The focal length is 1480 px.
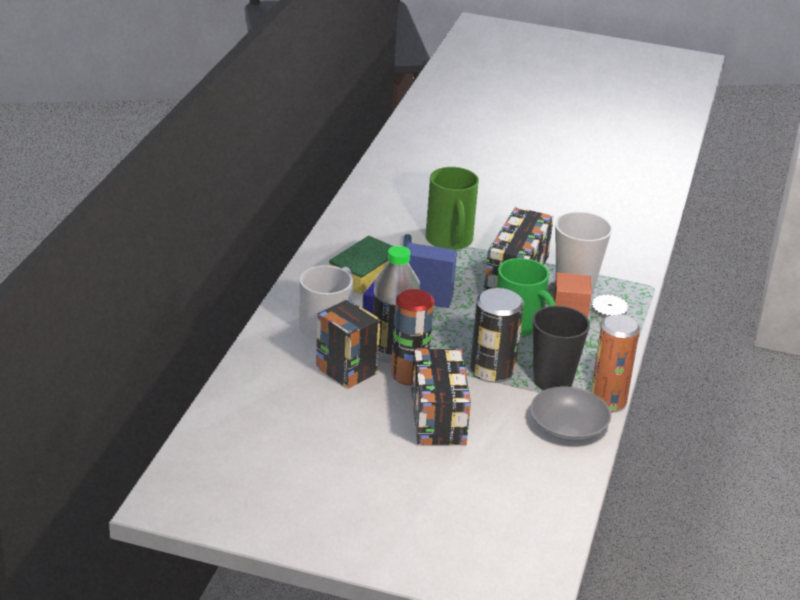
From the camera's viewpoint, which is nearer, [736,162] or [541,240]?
[541,240]

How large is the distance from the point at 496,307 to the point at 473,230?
0.385m

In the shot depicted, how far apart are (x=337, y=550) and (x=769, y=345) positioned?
198.2 centimetres

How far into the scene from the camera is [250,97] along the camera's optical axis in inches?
97.18

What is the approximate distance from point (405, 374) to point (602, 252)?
1.317 feet

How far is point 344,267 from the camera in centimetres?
221.5

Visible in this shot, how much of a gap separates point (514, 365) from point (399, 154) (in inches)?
26.88

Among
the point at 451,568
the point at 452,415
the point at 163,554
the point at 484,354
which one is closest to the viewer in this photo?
the point at 451,568

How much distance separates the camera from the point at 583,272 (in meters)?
2.289

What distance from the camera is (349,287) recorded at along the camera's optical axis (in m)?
2.152

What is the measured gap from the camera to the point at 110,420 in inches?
85.20

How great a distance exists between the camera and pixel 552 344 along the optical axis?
204.6 cm

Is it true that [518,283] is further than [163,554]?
No

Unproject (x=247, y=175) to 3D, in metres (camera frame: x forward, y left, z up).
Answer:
(2.534, 0.261, 0.213)

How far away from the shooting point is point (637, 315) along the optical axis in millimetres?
2280

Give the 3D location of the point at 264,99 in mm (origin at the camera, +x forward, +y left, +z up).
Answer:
(2540, 232, 343)

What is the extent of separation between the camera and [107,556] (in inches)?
89.09
